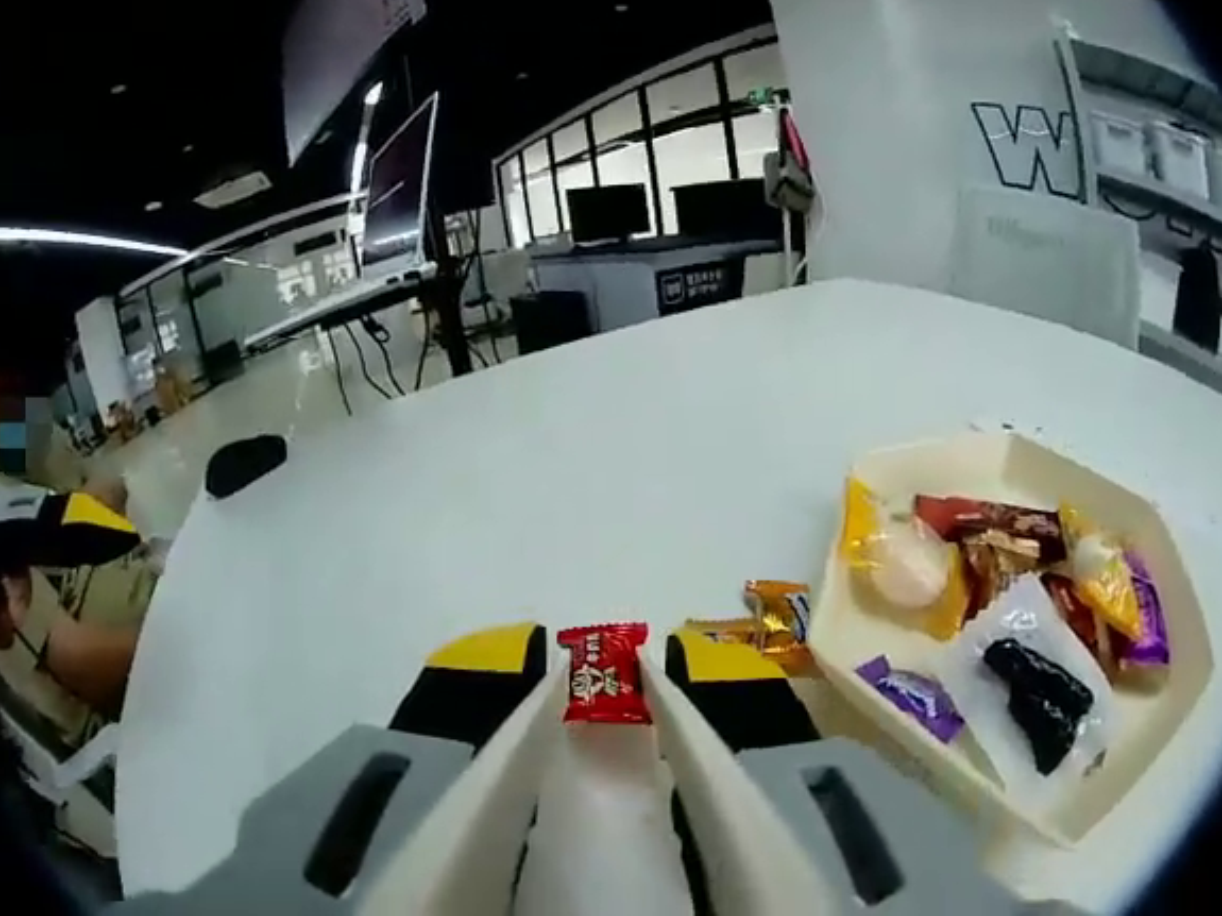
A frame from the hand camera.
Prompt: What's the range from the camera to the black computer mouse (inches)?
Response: 12.5 inches

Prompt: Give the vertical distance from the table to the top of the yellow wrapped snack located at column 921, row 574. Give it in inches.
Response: 1.4 inches

